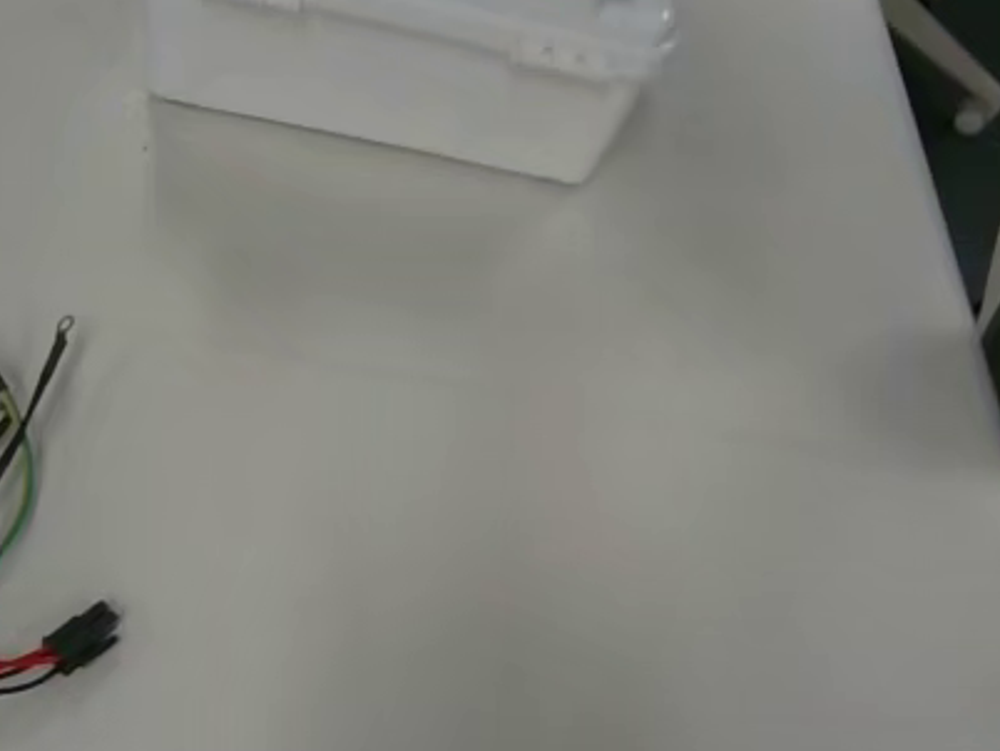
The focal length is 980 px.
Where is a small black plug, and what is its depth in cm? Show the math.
Location: (78, 642)
Opposite edges: (73, 617), (97, 658)
Size in the image = √((97 - 73)² + (658 - 617)²) = 48 px
Real size ≈ 1.7 cm
Depth = focal length · real size / size in the image = 980 · 1.7 / 48 = 34.7 cm
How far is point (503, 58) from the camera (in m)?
0.45
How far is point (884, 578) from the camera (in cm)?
44.5
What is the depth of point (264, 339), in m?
0.43
